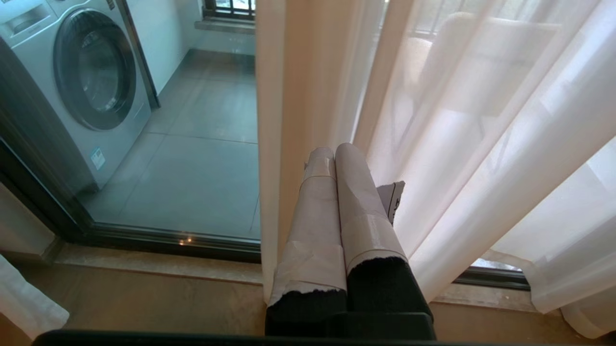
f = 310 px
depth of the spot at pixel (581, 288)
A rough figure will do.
102cm
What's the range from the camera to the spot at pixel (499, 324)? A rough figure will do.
113cm
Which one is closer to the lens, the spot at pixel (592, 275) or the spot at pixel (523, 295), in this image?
the spot at pixel (592, 275)
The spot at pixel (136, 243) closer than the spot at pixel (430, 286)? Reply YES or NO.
NO
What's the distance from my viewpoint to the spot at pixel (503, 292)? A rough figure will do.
120cm
